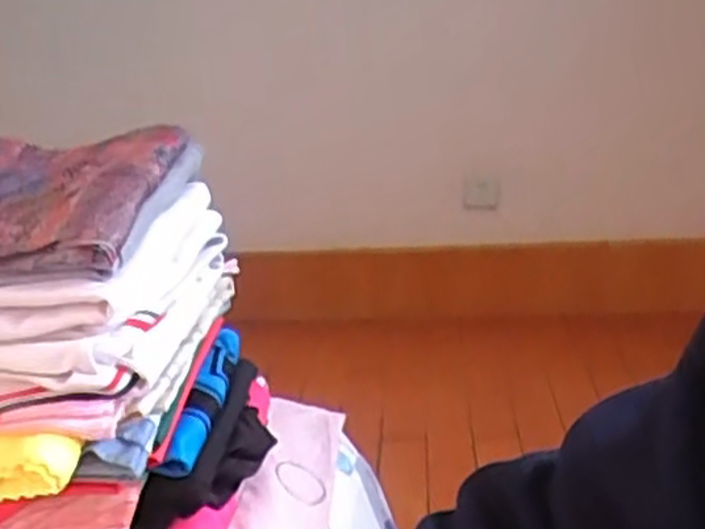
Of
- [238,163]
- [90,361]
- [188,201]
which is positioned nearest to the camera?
[90,361]

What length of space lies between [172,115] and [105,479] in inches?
17.47

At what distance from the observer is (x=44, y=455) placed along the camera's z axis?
579 mm

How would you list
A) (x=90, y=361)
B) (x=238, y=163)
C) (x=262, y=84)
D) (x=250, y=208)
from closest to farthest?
(x=90, y=361)
(x=262, y=84)
(x=238, y=163)
(x=250, y=208)

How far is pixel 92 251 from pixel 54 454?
0.138 metres

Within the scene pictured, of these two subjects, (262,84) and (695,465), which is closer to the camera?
(695,465)

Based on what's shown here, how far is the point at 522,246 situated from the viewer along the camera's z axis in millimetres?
2432

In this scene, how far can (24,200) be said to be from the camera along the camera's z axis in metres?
0.655

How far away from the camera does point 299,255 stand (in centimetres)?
234.0

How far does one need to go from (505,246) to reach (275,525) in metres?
1.741

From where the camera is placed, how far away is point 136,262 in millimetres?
636

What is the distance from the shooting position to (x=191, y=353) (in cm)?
70.8

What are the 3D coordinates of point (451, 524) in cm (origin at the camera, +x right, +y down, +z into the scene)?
(4.0, 10.5, 35.8)

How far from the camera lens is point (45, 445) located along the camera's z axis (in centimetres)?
58.4

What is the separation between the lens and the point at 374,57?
3.358ft

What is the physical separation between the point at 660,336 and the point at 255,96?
1.309 meters

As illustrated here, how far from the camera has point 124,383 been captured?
0.607m

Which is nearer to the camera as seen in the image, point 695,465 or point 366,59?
point 695,465

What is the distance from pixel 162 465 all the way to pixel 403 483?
115.6 cm

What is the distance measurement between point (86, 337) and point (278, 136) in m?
0.554

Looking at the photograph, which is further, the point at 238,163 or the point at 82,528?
the point at 238,163

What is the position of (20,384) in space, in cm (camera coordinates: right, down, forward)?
(-22.7, 8.2, 59.5)

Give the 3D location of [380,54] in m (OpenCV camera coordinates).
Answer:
(0.033, -0.244, 1.033)
